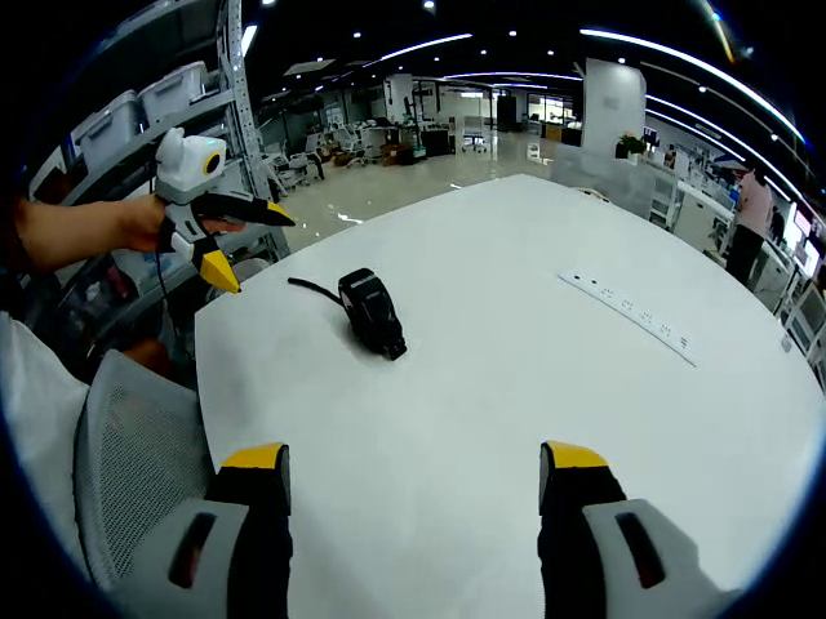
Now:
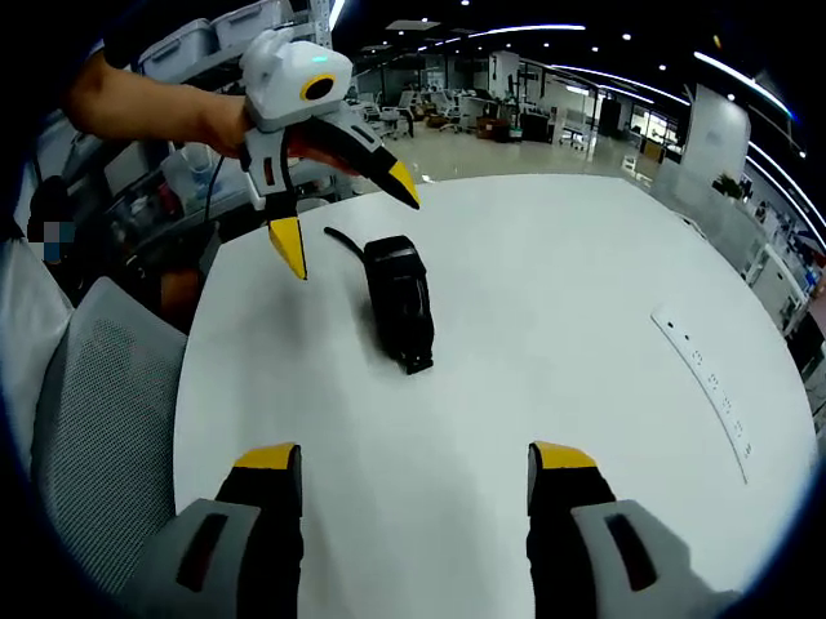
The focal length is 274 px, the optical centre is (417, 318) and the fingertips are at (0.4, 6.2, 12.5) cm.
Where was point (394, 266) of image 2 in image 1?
[365, 288]
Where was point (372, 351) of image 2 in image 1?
[361, 353]
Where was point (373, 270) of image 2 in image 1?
[350, 294]
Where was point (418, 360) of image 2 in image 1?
[396, 348]
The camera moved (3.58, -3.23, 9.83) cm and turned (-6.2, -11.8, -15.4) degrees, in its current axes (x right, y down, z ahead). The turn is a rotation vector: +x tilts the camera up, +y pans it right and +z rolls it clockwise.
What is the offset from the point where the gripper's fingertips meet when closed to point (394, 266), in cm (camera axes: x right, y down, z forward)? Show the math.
Match in image 1: (365, 288)
Lens distortion: small
Corrected for the turn = (365, 288) rotated by (6.2, 11.8, 15.4) degrees = (435, 253)
Shift in x = 435 - 394 = 41 px
Pixels from centre = 435 - 417 = 18 px
Depth = (focal length * move right - pixels from centre * move ahead) / shift = (274 * 3.58 - 18 * 9.83) / 41 = (980.92 - 176.94) / 41 = 803.98 / 41 = 19.6 cm
Right of the camera = (x - centre x) * depth / focal length = (394 - 417) * 19.6 / 274 = -1.6 cm
Down from the camera = (y - centre y) * depth / focal length = (266 - 318) * 19.6 / 274 = -3.7 cm
Offset = (right, down, depth) - fingertips = (-1.6, -3.7, 19.6) - (0.4, 6.2, 12.5) = (-2.0, -9.9, 7.1) cm
Between the fingers? no
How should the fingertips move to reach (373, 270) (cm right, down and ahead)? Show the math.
Match in image 1: (350, 294)
Lens distortion: small
Corrected for the turn = (350, 294) rotated by (6.2, 11.8, 15.4) degrees = (419, 256)
Shift in x = 419 - 373 = 46 px
Pixels from centre = 419 - 417 = 2 px
Depth = (focal length * move right - pixels from centre * move ahead) / shift = (274 * 3.58 - 2 * 9.83) / 46 = (980.92 - 19.66) / 46 = 961.26 / 46 = 20.9 cm
Right of the camera = (x - centre x) * depth / focal length = (373 - 417) * 20.9 / 274 = -3.4 cm
Down from the camera = (y - centre y) * depth / focal length = (270 - 318) * 20.9 / 274 = -3.7 cm
Offset = (right, down, depth) - fingertips = (-3.4, -3.7, 20.9) - (0.4, 6.2, 12.5) = (-3.8, -9.9, 8.4) cm
Between the fingers? no
